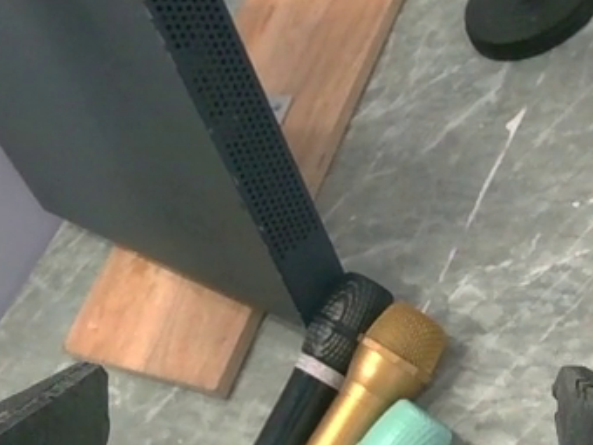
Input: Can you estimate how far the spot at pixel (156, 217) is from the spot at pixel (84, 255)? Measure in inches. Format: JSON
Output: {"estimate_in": 9.7}
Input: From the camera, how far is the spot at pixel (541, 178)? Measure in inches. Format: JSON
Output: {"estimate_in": 19.0}
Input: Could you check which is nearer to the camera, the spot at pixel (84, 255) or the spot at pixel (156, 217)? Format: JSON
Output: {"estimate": "spot at pixel (156, 217)"}
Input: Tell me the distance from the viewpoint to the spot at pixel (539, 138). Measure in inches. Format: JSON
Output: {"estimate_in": 19.7}
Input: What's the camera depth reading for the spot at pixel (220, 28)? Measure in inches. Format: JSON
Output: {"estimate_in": 16.2}
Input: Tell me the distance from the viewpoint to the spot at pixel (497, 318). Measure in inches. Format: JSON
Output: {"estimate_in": 17.5}
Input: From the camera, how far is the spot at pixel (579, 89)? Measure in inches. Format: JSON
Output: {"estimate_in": 19.8}
